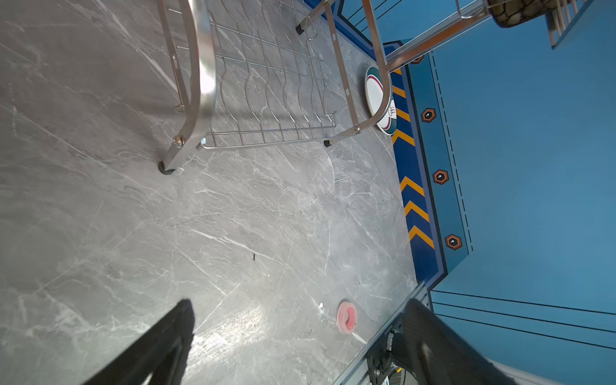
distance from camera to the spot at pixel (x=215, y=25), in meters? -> Approximately 0.31 meters
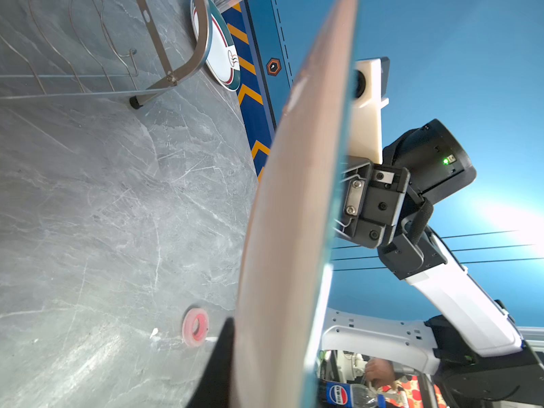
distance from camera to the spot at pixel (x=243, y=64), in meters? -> Approximately 0.68 meters
